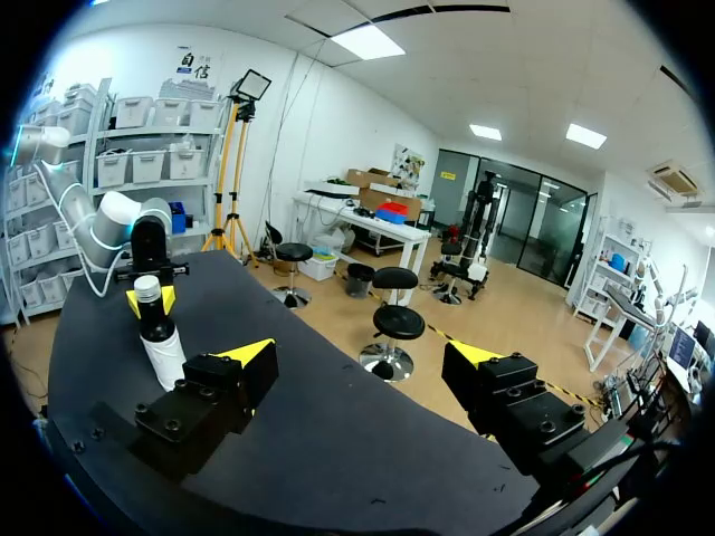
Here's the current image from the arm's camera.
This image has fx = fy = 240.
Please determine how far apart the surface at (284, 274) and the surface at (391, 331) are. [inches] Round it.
63 inches.
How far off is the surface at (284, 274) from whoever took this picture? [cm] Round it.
247 centimeters.
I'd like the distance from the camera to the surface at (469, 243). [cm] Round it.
317 centimeters.
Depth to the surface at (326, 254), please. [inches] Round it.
102 inches.
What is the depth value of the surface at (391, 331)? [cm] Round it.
127 centimeters.
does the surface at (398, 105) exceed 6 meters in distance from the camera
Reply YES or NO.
NO.
